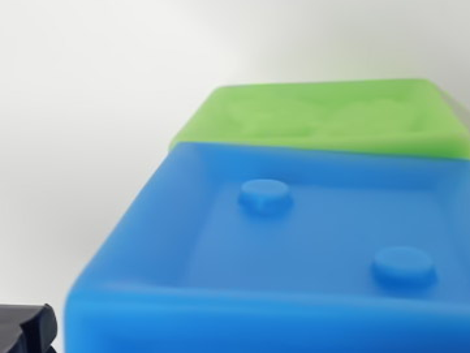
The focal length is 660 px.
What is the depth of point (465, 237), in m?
0.085
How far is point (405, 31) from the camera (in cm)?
16.3
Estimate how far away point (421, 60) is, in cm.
16.5
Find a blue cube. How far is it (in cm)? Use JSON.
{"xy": [287, 306], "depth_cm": 6.9}
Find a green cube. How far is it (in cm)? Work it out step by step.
Location: (393, 117)
Opposite edges: (200, 108), (457, 119)
Span in the image = √((457 - 200)² + (119 - 108)²) = 257 px
Physical span ≈ 5.5 cm
Depth = focal length × physical span / span in the image = 660 × 5.5 / 257 = 14.1 cm
